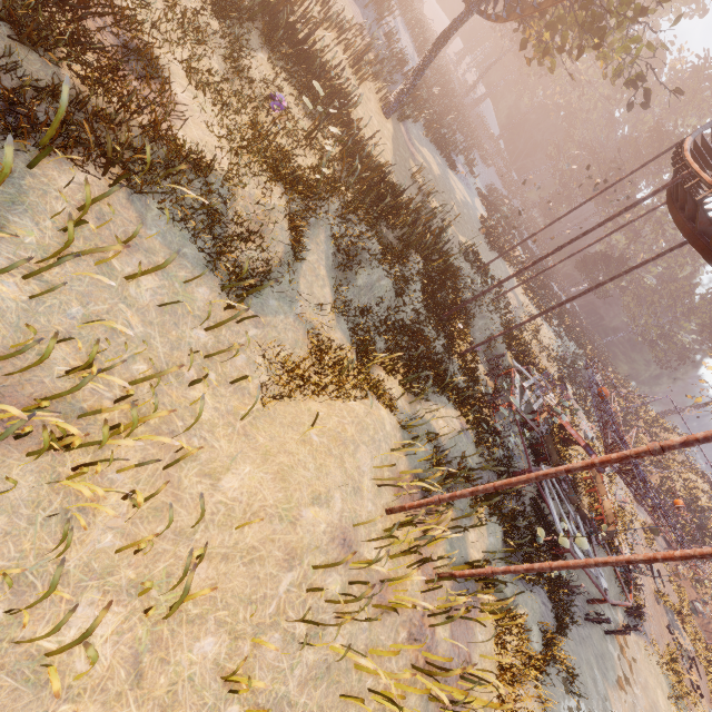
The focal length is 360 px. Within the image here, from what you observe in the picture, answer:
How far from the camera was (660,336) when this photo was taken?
195ft

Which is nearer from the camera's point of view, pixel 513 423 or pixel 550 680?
pixel 550 680

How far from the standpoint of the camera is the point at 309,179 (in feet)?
36.2

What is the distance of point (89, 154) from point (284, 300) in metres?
4.73

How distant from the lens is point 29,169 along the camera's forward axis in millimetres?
4887

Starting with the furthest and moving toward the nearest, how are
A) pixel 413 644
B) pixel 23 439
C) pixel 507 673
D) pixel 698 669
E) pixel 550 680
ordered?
pixel 698 669, pixel 550 680, pixel 507 673, pixel 413 644, pixel 23 439

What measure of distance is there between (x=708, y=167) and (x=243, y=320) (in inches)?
826

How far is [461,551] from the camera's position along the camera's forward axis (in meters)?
10.5

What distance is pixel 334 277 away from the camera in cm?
1125

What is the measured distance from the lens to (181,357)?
664 cm

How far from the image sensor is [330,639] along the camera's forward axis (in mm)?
5859

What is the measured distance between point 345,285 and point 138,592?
934 cm

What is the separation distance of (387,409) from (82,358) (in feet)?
23.9

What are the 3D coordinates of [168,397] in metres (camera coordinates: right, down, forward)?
(-3.26, 0.73, 6.19)

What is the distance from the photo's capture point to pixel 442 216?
75.2ft

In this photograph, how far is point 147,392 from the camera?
560cm

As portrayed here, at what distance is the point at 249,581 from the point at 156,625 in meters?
1.29

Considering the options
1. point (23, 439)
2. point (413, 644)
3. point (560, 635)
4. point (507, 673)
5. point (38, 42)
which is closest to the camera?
point (23, 439)

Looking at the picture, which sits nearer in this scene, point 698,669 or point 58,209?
point 58,209

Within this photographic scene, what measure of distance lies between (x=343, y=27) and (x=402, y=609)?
24840 mm

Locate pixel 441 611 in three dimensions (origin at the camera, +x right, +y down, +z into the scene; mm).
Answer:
(1937, 5810, 8102)

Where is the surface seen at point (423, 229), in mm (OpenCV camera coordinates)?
(2874, -5392, 15203)

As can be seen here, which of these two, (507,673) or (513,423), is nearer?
(507,673)
